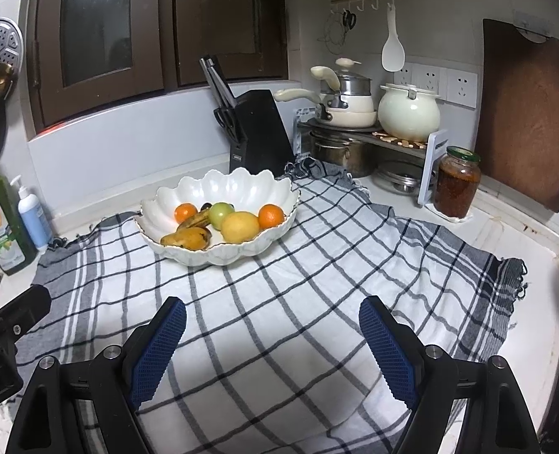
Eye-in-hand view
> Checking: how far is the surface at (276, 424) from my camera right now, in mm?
187 mm.
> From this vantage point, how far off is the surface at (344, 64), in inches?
Roughly 22.5 in.
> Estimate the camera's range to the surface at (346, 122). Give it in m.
Depth: 0.598 m.
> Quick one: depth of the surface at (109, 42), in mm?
It's about 393 mm away.
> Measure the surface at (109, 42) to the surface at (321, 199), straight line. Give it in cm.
The distance is about 65.2 cm.
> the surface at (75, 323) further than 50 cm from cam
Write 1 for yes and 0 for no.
0
